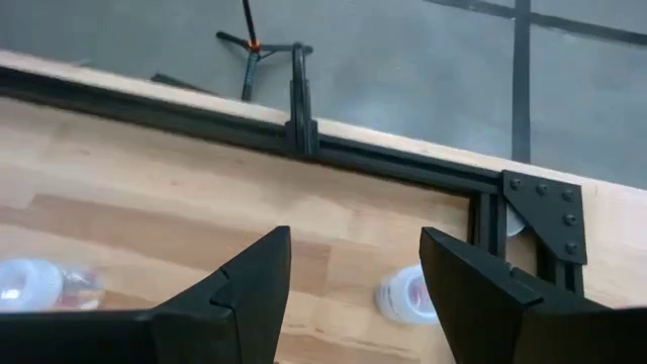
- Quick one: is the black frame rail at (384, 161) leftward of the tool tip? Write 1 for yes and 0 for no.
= 0
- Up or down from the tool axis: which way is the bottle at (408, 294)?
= down
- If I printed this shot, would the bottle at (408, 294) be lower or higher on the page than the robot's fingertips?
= lower
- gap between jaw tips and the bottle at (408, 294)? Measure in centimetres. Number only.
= 9.0
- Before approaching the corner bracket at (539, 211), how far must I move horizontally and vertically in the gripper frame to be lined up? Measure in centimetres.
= right by 14.1, down by 4.6
